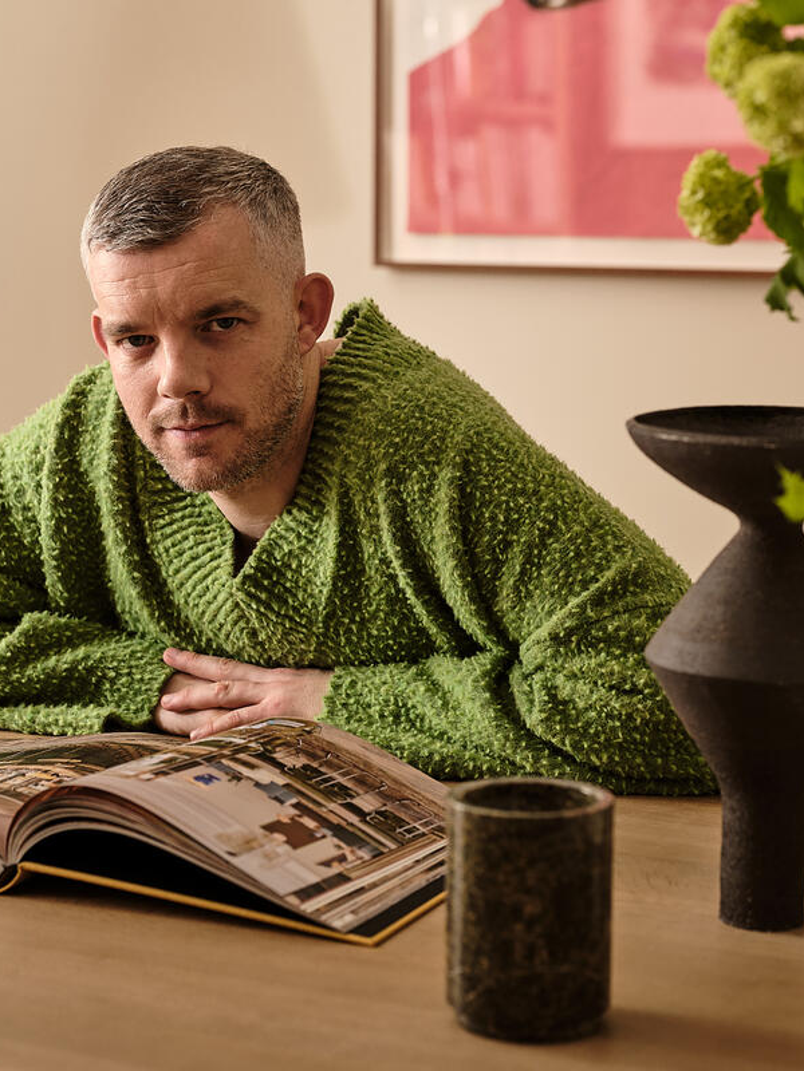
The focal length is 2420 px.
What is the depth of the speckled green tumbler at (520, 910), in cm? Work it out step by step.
Edge pixels: (532, 779), (527, 1042)
True size ≈ 10.8 cm
Size in the image = √((532 − 527)² + (1042 − 779)²) = 263 px
Depth = focal length × true size / size in the image = 2420 × 10.8 / 263 = 99.4 cm
